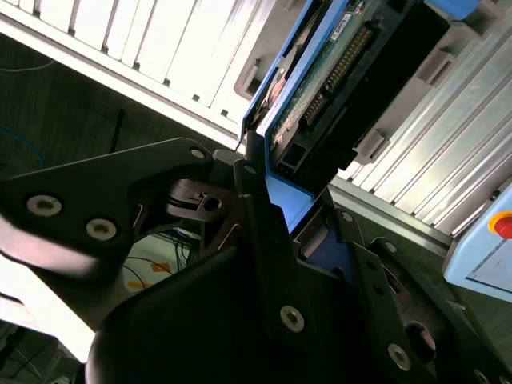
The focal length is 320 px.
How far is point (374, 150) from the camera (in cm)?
39.8
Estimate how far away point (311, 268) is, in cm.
9.2
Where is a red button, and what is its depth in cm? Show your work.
Position in the image: (504, 224)
Edge pixels: (503, 218), (503, 238)
Span in the image = 238 - 218 = 20 px
Real span ~ 2.7 cm
Depth = focal length * real span / span in the image = 320 * 2.7 / 20 = 43.2 cm
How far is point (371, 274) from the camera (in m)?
0.09
